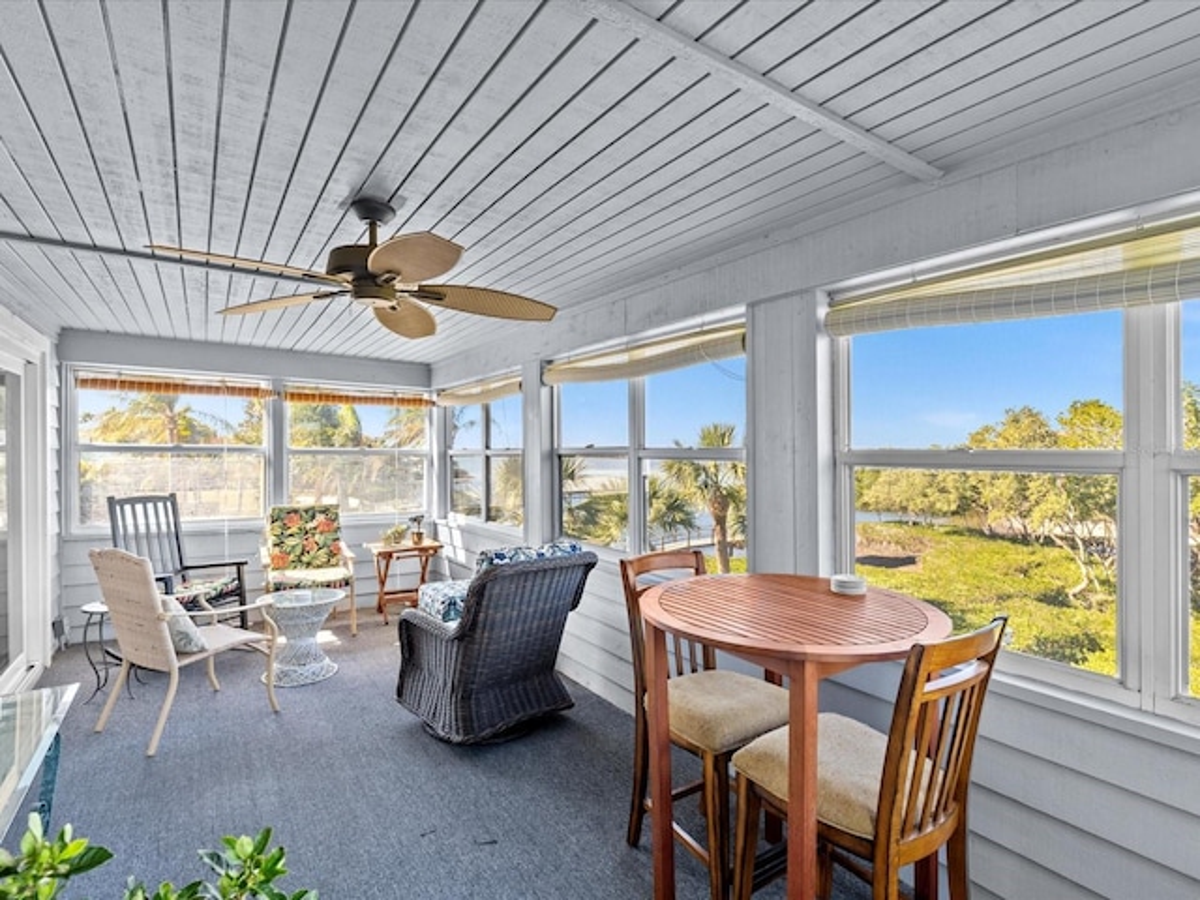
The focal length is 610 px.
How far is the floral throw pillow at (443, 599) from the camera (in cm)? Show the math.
Opposite edges: (417, 600), (465, 600)
Physical size ~ 25.7 cm
Size in the image = 465 - 417 = 48 px
Distance from the camera = focal length * physical size / size in the image = 610 * 25.7 / 48 = 326.6 cm
